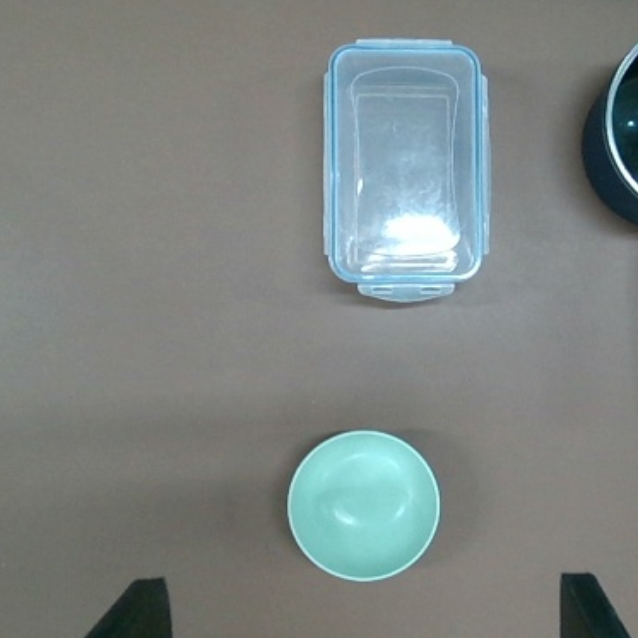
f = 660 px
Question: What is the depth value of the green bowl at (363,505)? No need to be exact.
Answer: 0.62 meters

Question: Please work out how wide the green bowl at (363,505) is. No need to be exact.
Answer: 0.14 meters

